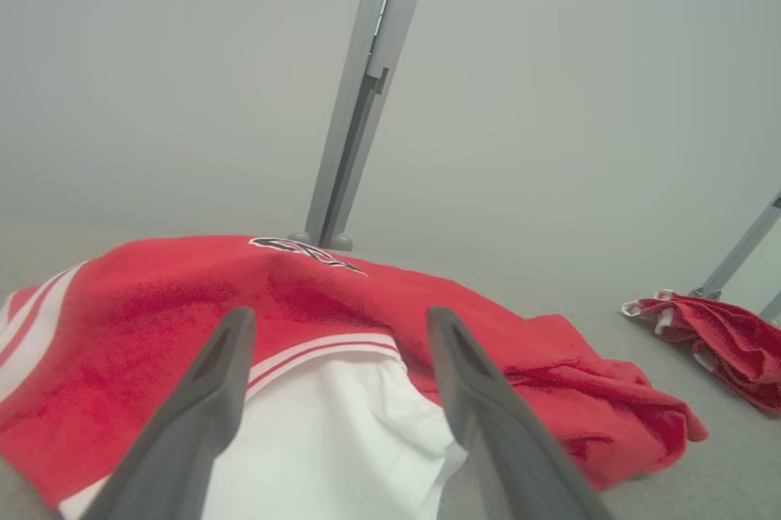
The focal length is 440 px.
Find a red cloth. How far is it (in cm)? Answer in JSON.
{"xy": [747, 350], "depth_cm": 34.9}
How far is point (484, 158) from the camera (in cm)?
70.1
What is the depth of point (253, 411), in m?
0.184
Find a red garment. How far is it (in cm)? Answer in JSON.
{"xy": [66, 372], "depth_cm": 17.6}
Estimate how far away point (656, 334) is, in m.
0.425
